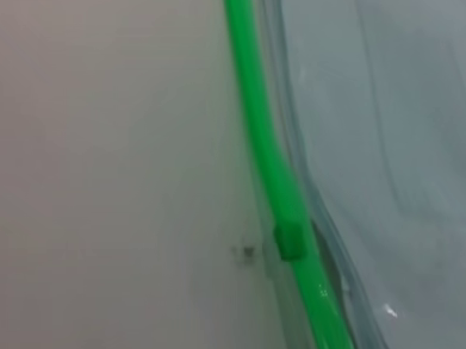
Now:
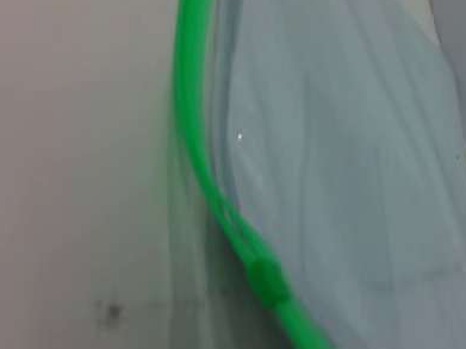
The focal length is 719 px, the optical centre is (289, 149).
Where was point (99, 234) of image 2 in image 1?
[218, 195]
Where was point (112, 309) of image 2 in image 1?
[246, 250]
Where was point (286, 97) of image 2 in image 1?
[347, 23]
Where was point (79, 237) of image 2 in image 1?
[203, 203]
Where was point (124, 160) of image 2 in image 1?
[220, 129]
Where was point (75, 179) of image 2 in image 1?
[186, 158]
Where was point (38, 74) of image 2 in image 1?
[130, 84]
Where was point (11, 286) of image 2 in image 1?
[164, 255]
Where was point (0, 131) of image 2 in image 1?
[117, 140]
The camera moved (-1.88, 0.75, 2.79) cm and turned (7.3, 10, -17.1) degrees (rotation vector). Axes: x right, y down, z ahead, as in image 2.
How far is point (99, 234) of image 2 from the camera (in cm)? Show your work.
Same point in image 1: (218, 195)
Lens distortion: small
Without the rotation = (218, 195) rotated by (-7.3, -10, 17.1) degrees = (62, 247)
Shift in x = 62 - 99 = -37 px
Pixels from centre = 62 - 289 = -227 px
Depth = (focal length * move right - pixels from centre * move ahead) / shift = (719 * (-1.88) - (-227) * 2.79) / (-37) = (-1351.72 - (-633.33)) / (-37) = -718.39 / (-37) = 19.4 cm
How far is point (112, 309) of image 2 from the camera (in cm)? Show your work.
Same point in image 1: (246, 250)
Lens distortion: small
Without the rotation = (246, 250) rotated by (-7.3, -10, 17.1) degrees = (72, 311)
Shift in x = 72 - 112 = -40 px
Pixels from centre = 72 - 289 = -217 px
Depth = (focal length * move right - pixels from centre * move ahead) / shift = (719 * (-1.88) - (-217) * 2.79) / (-40) = (-1351.72 - (-605.43)) / (-40) = -746.29 / (-40) = 18.7 cm
